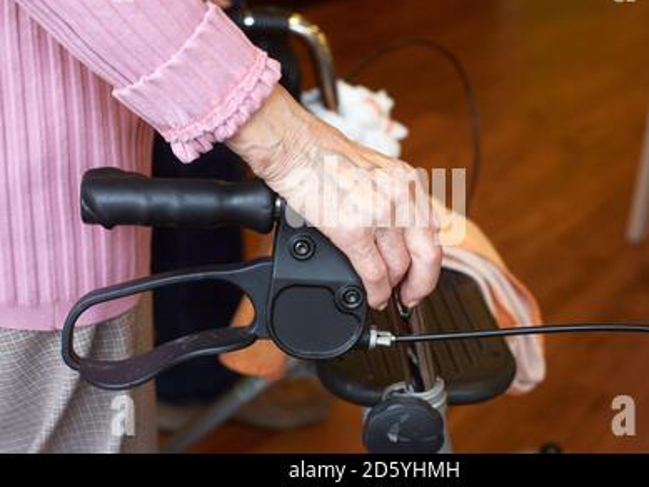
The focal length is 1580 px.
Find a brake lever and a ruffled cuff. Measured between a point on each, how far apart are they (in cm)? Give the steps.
Brake lever: pixel (276, 292), depth ≈ 93.1 cm
Ruffled cuff: pixel (204, 87), depth ≈ 91.7 cm
Gap in the image plane ≈ 12.6 cm
Depth gap = 93.1 - 91.7 = 1.4 cm
Total distance = sqrt(gap in the image plane^2 + depth gap^2) = sqrt(12.6^2 + 1.4^2) = 12.7 cm
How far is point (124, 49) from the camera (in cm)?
91.2
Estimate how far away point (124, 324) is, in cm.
113.9
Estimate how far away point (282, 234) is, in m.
0.93
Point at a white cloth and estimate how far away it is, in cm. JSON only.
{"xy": [361, 117], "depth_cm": 139.8}
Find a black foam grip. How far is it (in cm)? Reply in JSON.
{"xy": [174, 200], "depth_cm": 91.2}
